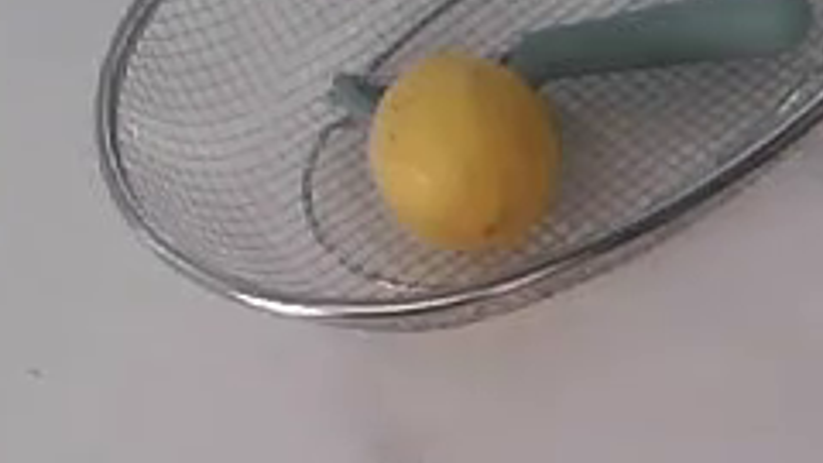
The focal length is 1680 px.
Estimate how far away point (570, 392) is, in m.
0.513
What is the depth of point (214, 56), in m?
0.566
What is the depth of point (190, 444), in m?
0.523
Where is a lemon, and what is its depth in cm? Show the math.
Location: (468, 149)
Edges: (464, 53), (464, 248)
Apparent size = 248 - 53 = 195 px
True size ≈ 6.1 cm
Distance from the camera = focal length · true size / apparent size = 1680 · 6.1 / 195 = 52.6 cm
